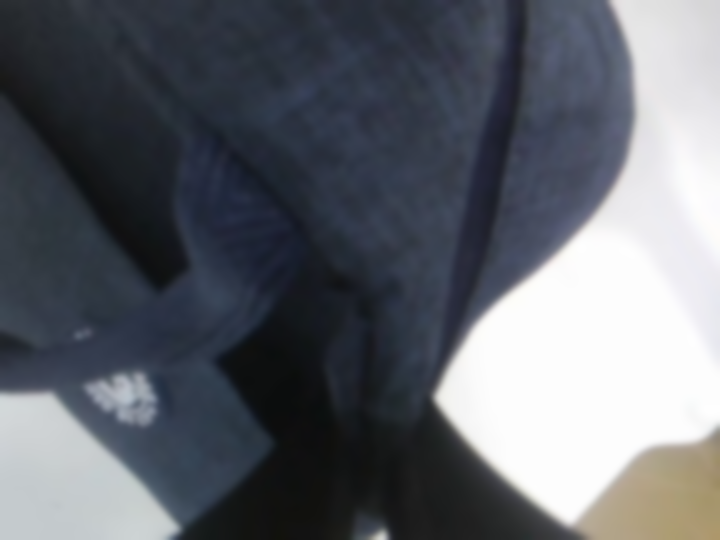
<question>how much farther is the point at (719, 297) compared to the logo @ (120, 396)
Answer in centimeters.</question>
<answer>23.7cm</answer>
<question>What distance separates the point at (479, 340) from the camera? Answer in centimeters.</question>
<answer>30.8cm</answer>
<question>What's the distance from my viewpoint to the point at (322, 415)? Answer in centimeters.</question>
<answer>9.2cm</answer>
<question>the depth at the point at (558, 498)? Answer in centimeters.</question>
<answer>29.2cm</answer>
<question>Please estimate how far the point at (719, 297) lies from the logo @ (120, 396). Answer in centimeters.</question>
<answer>38.8cm</answer>
